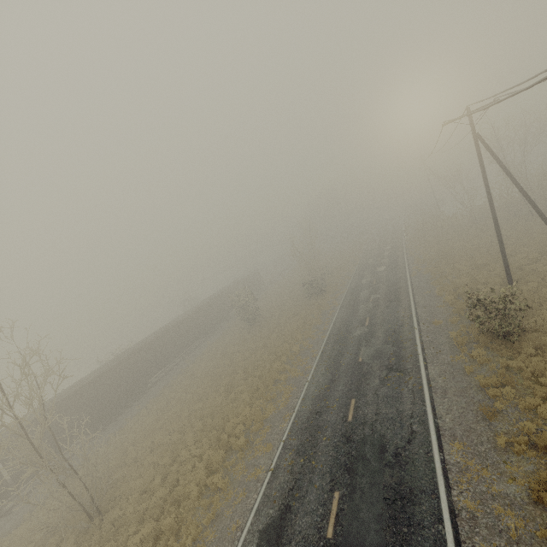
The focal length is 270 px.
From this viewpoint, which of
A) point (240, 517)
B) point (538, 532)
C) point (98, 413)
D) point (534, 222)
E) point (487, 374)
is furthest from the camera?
point (534, 222)

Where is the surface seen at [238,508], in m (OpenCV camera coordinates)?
(-1.53, 10.37, 12.09)

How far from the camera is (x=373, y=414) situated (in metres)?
13.3

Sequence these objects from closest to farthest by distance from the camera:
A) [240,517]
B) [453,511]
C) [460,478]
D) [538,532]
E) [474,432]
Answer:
1. [538,532]
2. [453,511]
3. [460,478]
4. [474,432]
5. [240,517]

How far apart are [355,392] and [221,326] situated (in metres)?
31.1

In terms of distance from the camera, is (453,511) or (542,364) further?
(542,364)

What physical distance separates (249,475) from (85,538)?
9.42 m

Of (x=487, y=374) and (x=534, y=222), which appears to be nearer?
(x=487, y=374)

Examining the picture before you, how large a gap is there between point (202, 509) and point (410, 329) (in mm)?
16098

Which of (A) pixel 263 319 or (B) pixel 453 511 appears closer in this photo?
(B) pixel 453 511

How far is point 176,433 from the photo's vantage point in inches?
771

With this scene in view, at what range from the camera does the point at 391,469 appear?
10438 mm

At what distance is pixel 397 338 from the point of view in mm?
18750

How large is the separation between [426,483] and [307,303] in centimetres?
2691

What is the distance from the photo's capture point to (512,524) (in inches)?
293

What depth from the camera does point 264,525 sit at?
1062 cm

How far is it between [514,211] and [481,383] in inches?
1208

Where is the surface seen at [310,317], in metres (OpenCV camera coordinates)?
(4.21, 4.98, 30.94)

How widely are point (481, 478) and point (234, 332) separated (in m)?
31.2

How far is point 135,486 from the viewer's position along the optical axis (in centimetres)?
1628

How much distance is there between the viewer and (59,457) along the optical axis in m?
14.7
